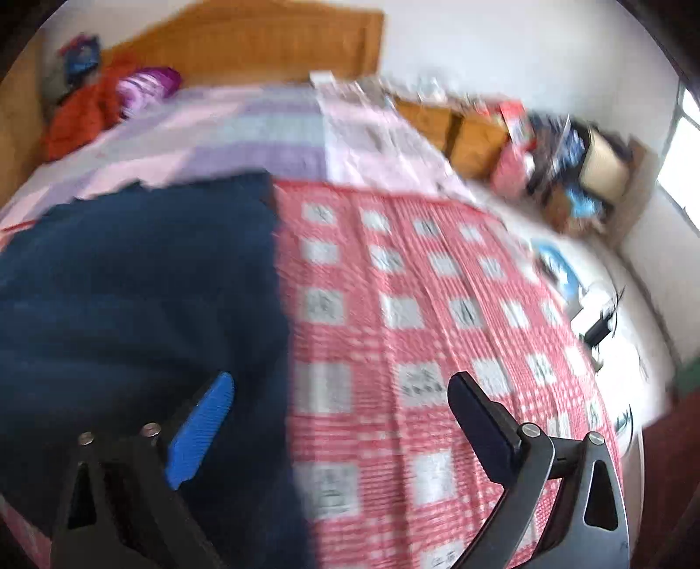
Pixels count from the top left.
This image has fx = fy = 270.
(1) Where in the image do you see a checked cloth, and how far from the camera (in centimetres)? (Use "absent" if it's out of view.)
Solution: <438, 307>, 28.1 cm
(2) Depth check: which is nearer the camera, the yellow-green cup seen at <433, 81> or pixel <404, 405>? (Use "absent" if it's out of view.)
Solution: absent
